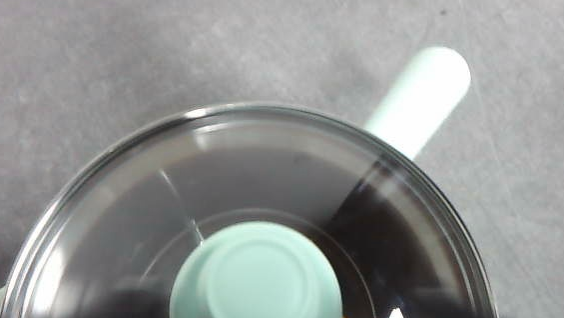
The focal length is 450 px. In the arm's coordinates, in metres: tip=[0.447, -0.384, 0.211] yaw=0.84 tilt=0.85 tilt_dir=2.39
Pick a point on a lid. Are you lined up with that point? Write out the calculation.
Lid: at (210, 169)
Where the gripper would land, going straight down: (286, 293)
Error right in the image ≈ -0.029 m
Error up in the image ≈ 0.058 m
Image right, in the arm's axes = (cos(yaw), sin(yaw)) = (cos(0.84), sin(0.84)) = (0.667, 0.745)
Image up, in the arm's axes = (-sin(yaw), cos(yaw)) = (-0.745, 0.667)
Move = error right × image right + error up × image up = -0.029 × (0.667, 0.745) + 0.058 × (-0.745, 0.667) = (-0.063, 0.017) m
New position = tip + move = (0.447, -0.384) + (-0.063, 0.017) = (0.384, -0.367) m
Distance to move = √((-0.063)² + 0.017²) = 0.065 m
Lined up (within 0.02 m)? 0.065 ≥ 0.02, so no
